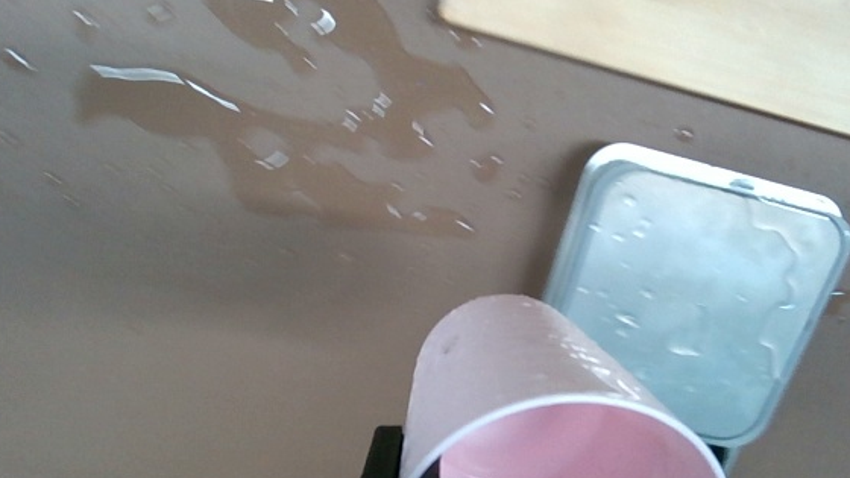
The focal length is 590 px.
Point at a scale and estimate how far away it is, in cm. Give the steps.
Location: (712, 301)
Edge pixels: (563, 232), (805, 348)
Apparent span = √((805 - 563)² + (348 - 232)²) = 268 px
Actual span ≈ 14.9 cm
Depth = focal length · actual span / apparent span = 590 · 14.9 / 268 = 32.8 cm
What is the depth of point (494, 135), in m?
0.320
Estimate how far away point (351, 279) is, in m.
0.345
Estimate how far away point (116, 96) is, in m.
0.310
